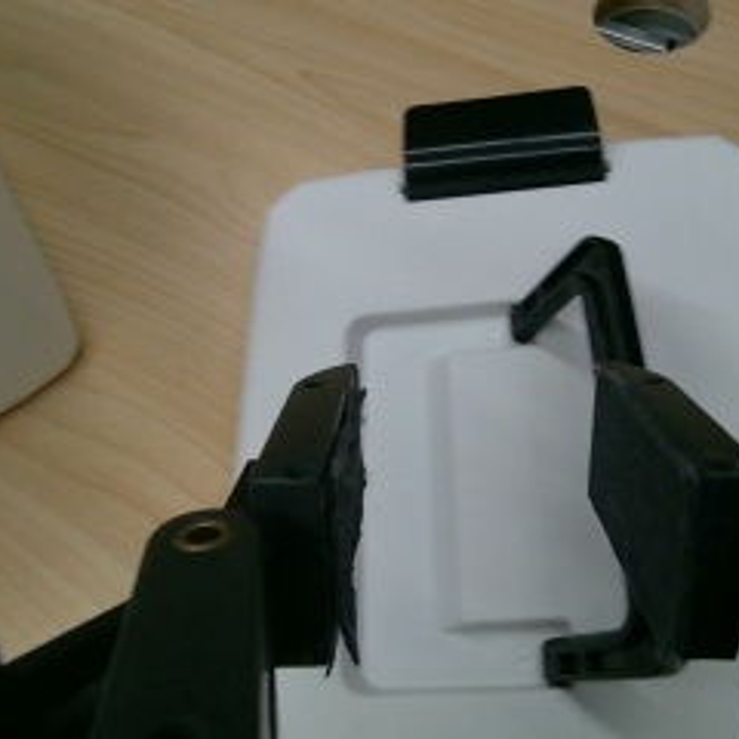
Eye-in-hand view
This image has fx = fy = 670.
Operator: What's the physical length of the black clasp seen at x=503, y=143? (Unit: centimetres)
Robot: around 6.5cm
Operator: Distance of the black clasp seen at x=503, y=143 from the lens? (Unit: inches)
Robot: Looks like 8.8in.
